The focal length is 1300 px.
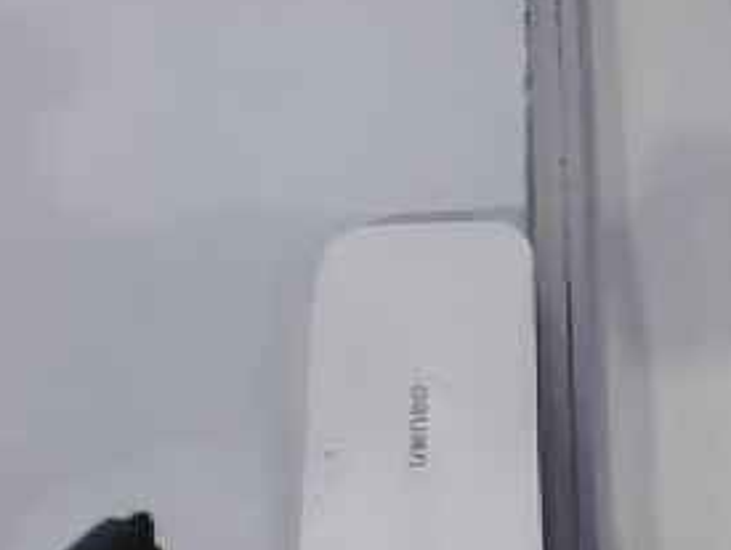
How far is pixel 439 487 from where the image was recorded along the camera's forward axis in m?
0.327

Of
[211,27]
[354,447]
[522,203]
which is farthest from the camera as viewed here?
[211,27]

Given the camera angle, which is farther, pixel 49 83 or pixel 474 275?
pixel 49 83

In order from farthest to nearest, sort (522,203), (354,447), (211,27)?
(211,27) → (522,203) → (354,447)

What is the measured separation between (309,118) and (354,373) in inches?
4.52

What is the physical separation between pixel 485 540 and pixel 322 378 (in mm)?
65

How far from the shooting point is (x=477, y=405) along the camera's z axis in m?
0.337

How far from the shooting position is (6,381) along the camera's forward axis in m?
0.406

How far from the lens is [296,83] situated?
1.448 feet

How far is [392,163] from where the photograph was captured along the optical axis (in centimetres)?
41.8

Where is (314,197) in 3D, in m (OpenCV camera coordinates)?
(-0.016, -0.024, 0.418)

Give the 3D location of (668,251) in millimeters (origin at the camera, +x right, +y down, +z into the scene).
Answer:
(92, -7, 392)

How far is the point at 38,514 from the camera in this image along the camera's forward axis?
383mm

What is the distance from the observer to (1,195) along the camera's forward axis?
441 mm

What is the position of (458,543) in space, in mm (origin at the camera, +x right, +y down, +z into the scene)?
(23, 66, 319)

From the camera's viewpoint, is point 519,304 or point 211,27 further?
point 211,27

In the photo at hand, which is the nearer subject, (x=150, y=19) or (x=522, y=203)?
(x=522, y=203)

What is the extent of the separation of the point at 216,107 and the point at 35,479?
0.444ft

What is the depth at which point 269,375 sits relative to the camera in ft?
1.281

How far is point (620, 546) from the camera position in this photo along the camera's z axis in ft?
1.152

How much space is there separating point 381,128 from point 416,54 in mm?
31

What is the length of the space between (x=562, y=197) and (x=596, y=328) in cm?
4.4

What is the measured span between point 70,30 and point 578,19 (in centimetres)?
17.6
